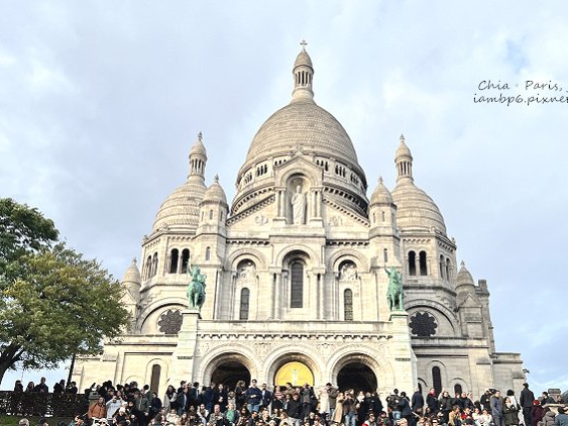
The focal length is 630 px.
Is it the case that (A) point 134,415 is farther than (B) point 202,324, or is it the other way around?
(B) point 202,324

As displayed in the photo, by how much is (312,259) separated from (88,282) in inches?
567

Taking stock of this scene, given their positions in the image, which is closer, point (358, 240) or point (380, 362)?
point (380, 362)

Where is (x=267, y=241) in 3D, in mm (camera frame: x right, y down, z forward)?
(-988, 1783, 39235)

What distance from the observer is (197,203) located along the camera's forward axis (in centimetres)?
5274

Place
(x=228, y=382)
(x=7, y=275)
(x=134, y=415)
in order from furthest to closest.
(x=228, y=382) > (x=7, y=275) > (x=134, y=415)

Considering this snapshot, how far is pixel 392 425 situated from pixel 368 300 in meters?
16.7

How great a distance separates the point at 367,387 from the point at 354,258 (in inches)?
320

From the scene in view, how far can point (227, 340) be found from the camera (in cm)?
3154

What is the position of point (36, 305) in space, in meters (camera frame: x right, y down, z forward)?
(-9.88, 3.70, 25.85)

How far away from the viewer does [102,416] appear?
2101 cm

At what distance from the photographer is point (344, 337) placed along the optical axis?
3134 cm

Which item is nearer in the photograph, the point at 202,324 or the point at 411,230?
the point at 202,324

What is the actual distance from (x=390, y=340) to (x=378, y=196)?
12.3 m

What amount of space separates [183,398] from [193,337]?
9.13m

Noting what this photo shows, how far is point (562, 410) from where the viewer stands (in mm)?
17110

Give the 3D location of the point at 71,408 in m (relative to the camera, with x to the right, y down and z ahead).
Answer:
(-8.39, 7.72, 25.43)

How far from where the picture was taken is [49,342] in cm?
2560

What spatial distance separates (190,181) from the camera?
56.3 meters

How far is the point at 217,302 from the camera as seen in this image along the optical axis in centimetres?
3733

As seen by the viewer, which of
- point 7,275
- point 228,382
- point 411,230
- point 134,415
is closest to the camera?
point 134,415

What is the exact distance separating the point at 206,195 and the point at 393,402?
22.3 metres

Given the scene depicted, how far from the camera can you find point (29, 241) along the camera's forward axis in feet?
97.7
